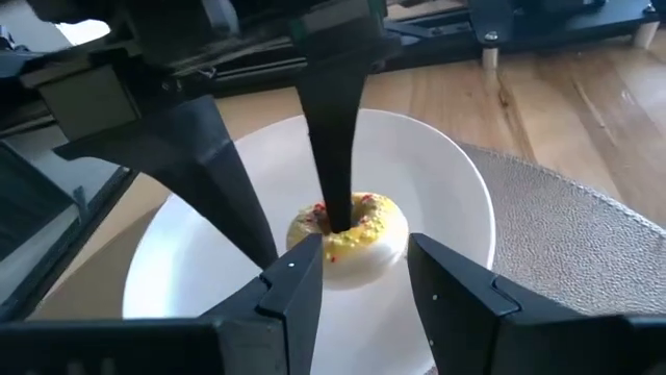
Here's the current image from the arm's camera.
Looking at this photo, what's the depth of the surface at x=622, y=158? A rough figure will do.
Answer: ~7 inches
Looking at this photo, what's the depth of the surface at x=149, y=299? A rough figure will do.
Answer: ~7 inches
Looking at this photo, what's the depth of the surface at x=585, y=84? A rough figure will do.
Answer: ~9 inches
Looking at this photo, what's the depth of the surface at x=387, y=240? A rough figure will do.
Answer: ~5 inches
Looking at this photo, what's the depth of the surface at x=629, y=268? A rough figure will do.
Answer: ~6 inches
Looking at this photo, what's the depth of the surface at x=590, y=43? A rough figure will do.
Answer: ~11 inches
